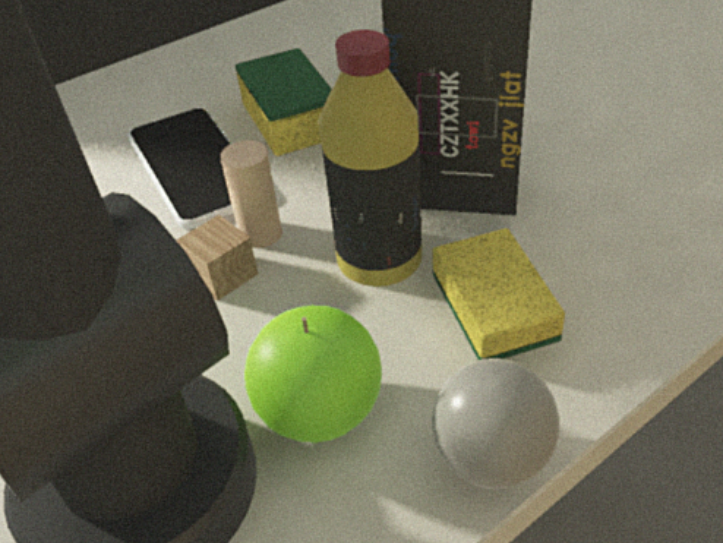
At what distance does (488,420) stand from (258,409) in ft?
0.405

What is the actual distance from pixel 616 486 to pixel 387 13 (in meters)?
1.097

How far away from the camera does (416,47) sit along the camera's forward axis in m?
0.497

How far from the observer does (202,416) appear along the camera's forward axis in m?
0.432

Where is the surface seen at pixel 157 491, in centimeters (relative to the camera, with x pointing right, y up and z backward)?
(-9.7, -10.4, -39.2)

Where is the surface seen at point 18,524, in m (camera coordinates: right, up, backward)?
(-0.162, -0.120, -0.397)

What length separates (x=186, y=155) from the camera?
25.50 inches

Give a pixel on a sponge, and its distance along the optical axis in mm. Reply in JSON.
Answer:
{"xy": [284, 98], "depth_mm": 639}

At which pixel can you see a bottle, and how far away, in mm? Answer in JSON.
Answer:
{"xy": [372, 164], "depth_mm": 467}

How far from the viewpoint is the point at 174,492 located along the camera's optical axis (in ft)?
1.318

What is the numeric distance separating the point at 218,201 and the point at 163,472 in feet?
0.856

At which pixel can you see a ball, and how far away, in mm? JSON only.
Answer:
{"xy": [495, 423], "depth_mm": 383}

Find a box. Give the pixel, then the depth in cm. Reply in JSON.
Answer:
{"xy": [463, 68], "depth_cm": 50.1}

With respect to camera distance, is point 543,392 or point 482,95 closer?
point 543,392

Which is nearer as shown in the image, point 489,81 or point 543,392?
point 543,392

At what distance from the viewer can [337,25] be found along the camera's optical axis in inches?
31.70

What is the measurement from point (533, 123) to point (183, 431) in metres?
0.404

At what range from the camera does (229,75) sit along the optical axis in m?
0.749

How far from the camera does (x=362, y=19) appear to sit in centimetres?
81.1

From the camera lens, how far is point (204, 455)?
1.362 ft
